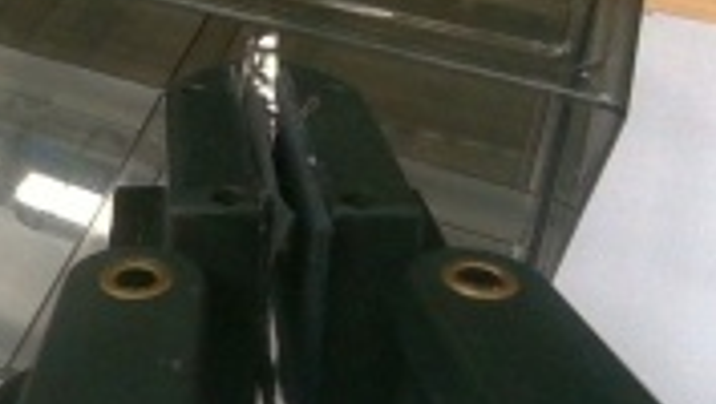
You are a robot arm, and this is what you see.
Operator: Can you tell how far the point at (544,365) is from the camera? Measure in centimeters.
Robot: 6.7
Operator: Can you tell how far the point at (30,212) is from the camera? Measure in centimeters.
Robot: 25.5
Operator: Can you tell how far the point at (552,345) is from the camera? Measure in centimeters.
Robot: 7.0
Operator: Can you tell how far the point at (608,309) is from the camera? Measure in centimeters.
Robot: 25.2
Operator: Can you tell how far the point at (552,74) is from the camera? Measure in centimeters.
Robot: 15.5
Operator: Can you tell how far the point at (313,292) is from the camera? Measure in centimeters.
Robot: 8.0
